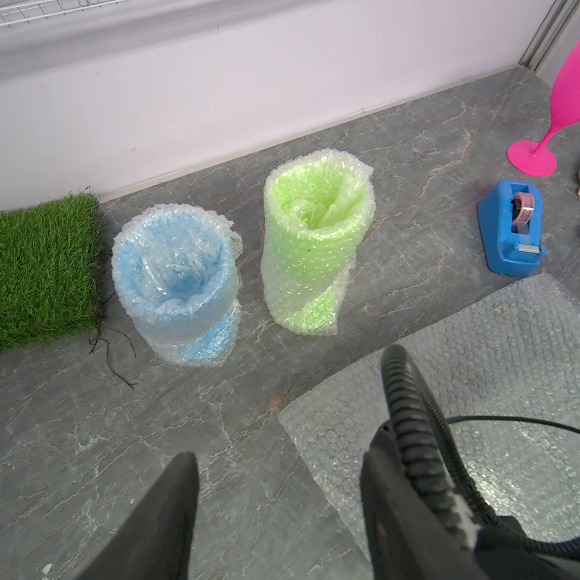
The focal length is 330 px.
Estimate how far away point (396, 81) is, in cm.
59.1
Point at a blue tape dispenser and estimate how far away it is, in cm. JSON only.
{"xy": [512, 206], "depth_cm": 42.6}
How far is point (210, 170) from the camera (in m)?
0.53
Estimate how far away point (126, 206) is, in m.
0.50
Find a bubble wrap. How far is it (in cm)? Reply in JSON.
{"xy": [319, 202], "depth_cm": 30.3}
